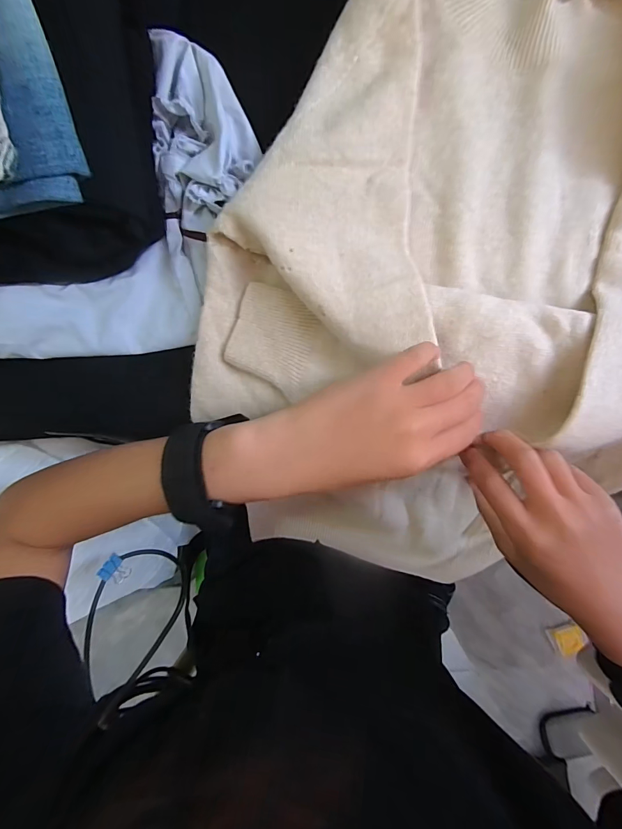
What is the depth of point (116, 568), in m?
0.376
